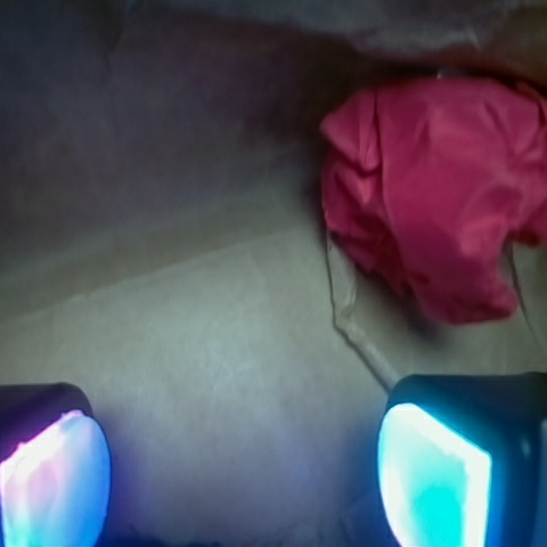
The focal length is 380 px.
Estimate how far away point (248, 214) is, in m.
0.098
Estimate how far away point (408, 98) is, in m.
0.071
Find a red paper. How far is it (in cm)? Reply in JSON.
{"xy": [447, 170], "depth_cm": 6.0}
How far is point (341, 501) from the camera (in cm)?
7.3
